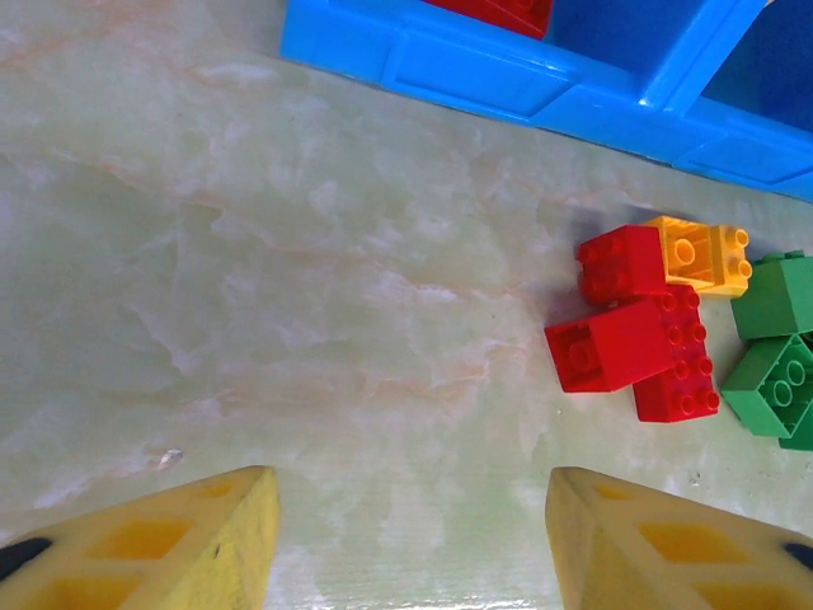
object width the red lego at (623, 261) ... 3.6cm.
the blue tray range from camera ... 20.0cm.
